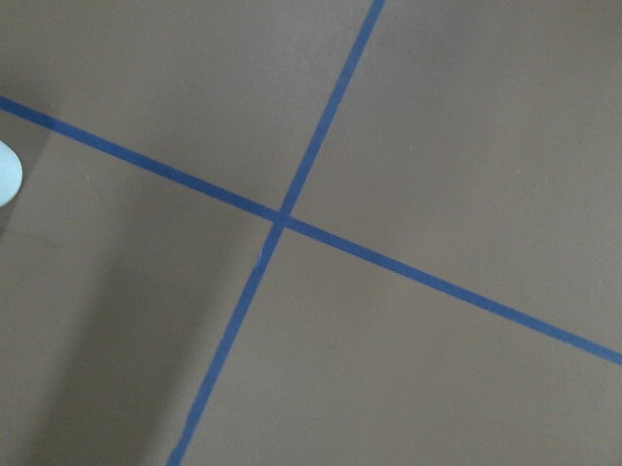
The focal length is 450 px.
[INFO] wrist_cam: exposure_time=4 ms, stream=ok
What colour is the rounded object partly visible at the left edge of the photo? It is a pale, bluish white.
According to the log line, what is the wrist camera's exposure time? The exposure time is 4 ms.
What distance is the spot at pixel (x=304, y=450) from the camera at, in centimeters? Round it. 37 centimeters.
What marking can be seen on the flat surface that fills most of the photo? Two straight blue lines cross each other on it.
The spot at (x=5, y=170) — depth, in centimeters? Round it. 34 centimeters.
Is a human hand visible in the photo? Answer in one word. No
